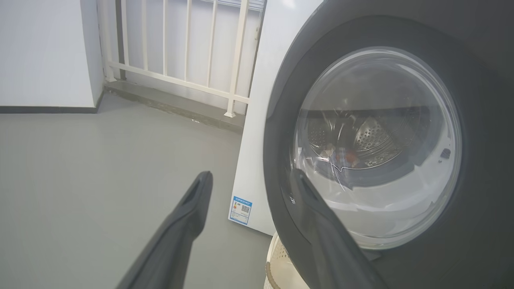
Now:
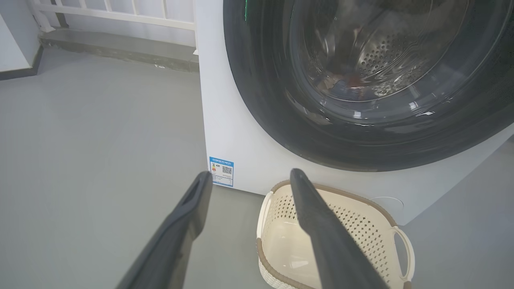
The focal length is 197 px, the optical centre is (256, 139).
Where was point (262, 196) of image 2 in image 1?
[270, 236]
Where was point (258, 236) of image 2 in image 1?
[268, 260]
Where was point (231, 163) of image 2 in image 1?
[250, 204]
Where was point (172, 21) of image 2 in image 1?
[211, 89]
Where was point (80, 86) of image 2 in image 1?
[129, 127]
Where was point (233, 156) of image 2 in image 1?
[252, 198]
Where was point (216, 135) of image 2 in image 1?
[243, 179]
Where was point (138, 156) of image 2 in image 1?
[171, 190]
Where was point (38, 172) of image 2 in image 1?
[91, 191]
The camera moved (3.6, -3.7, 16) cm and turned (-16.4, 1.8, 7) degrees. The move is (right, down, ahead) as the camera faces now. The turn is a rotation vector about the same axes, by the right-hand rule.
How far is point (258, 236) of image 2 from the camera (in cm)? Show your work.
Match in image 1: (268, 260)
Lens distortion: small
Without the rotation = (268, 260) rotated by (16.4, -1.8, -7) degrees = (270, 191)
Parallax in y = 191 - 236 = -45 px
Pixels from centre = 191 - 139 = 52 px
Depth = (focal length × move down - pixels from centre × move ahead) / parallax = (197 × (-3.7) - 52 × 16) / (-45) = (-728.9 - 832) / (-45) = -1560.9 / (-45) = 34.7 cm
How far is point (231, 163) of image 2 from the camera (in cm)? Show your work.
Match in image 1: (250, 204)
Lens distortion: small
Without the rotation = (250, 204) rotated by (16.4, -1.8, -7) degrees = (248, 146)
Parallax in x = 248 - 231 = 17 px
Pixels from centre = 248 - 256 = -8 px
Depth = (focal length × move right - pixels from centre × move ahead) / parallax = (197 × 3.6 - (-8) × 16) / 17 = (709.2 - (-128)) / 17 = 837.2 / 17 = 49.2 cm
